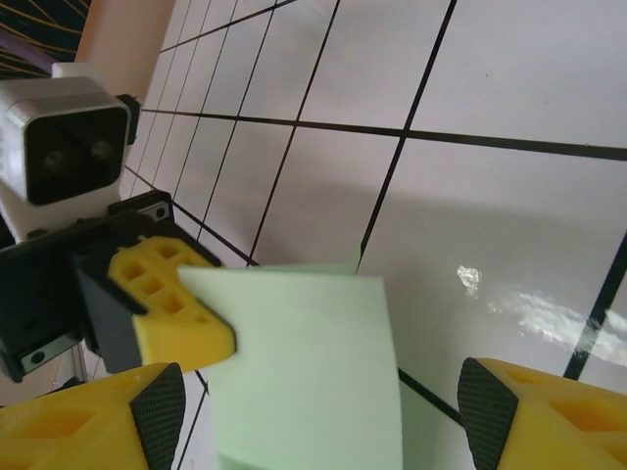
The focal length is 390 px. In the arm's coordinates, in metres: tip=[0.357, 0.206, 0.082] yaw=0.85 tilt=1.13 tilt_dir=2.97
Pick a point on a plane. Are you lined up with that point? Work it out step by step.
Plane: at (304, 363)
Going straight down, the gripper lands at: (471, 387)
Gap right in the picture ≈ -0.043 m
Gap up in the picture ≈ 0.009 m
Picture right, in the arm's axes = (cos(yaw), sin(yaw)) = (cos(0.85), sin(0.85)) = (0.660, 0.751)
Picture up, in the arm's axes = (-sin(yaw), cos(yaw)) = (-0.751, 0.660)
Move = gap right * picture right + gap up * picture up = -0.043 * (0.660, 0.751) + 0.009 * (-0.751, 0.660) = (-0.035, -0.026) m
Target = tip + move = (0.357, 0.206) + (-0.035, -0.026) = (0.322, 0.180) m
Length of the move = sqrt((-0.035)^2 + (-0.026)^2) = 0.044 m
Lined up (within 0.02 m)? 0.044 >= 0.02, so no
